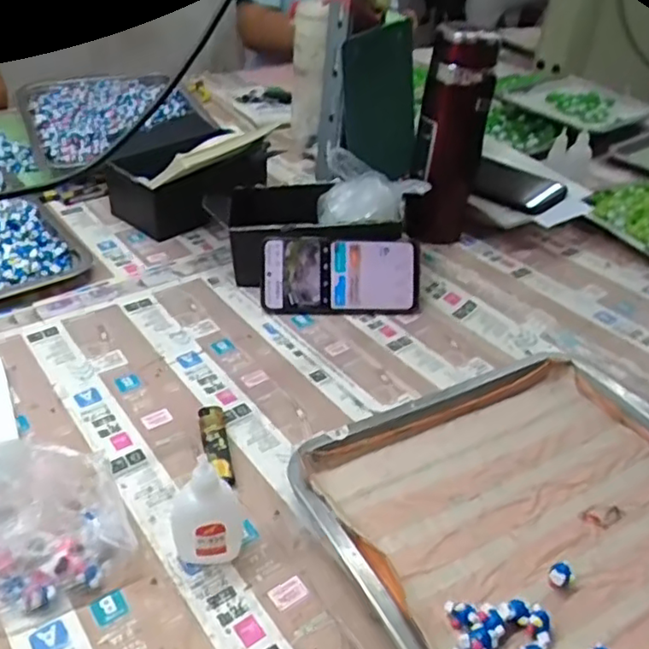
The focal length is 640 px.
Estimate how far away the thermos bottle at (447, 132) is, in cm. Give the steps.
Edges: (471, 26), (428, 243)
True span across the line of sight ≈ 24.6 cm
Span in pixels = √((471 − 428)² + (243 − 26)²) = 221 px
Distance from the camera = focal length × true span ÷ span in pixels = 640 × 24.6 ÷ 221 = 71.2 cm
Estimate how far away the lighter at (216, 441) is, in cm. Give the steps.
Edges: (216, 405), (229, 485)
True span across the line of sight ≈ 6.5 cm
Span in pixels = √((229 − 216)² + (485 − 405)²) = 81 px
Distance from the camera = focal length × true span ÷ span in pixels = 640 × 6.5 ÷ 81 = 51.4 cm
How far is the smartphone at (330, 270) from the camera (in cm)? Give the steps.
Edges: (262, 273), (419, 278)
True span across the line of sight ≈ 16.9 cm
Span in pixels = √((419 − 262)² + (278 − 273)²) = 157 px
Distance from the camera = focal length × true span ÷ span in pixels = 640 × 16.9 ÷ 157 = 68.9 cm
